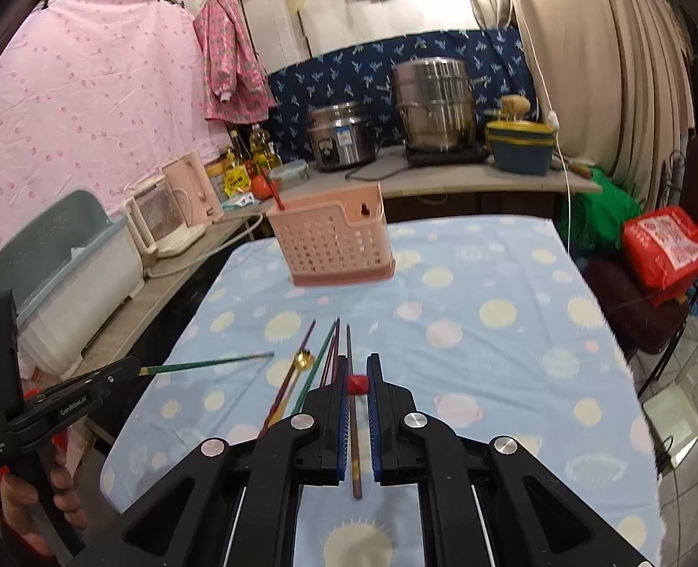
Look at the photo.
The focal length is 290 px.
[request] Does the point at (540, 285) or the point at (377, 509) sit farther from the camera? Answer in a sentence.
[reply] Of the two, the point at (540, 285) and the point at (377, 509), the farther is the point at (540, 285).
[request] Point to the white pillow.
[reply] I can't see the white pillow here.
